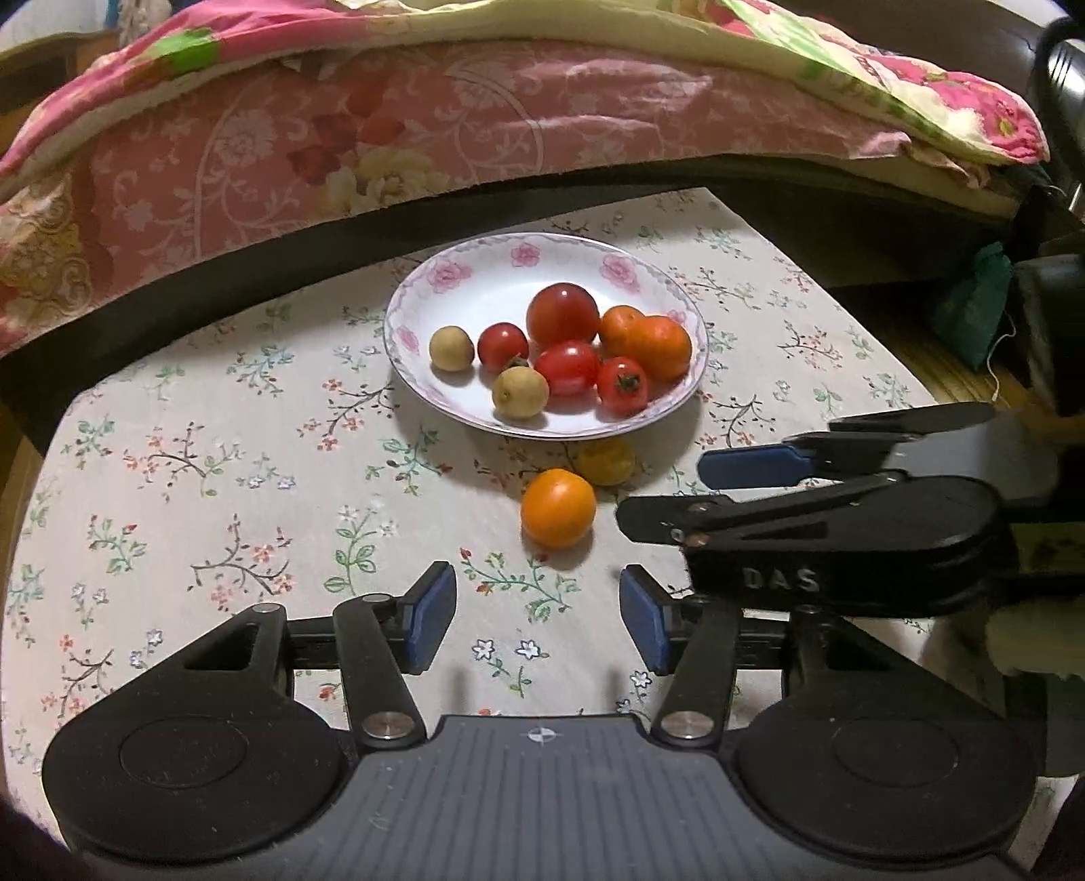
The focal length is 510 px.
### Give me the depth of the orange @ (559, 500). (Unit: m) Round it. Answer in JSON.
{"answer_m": 0.21}

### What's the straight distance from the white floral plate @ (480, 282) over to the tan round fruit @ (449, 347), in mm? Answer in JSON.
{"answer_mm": 83}

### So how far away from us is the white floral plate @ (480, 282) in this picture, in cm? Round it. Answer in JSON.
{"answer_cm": 32}

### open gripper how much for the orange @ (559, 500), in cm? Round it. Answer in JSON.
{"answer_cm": 3}

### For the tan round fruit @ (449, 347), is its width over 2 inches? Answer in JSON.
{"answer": false}

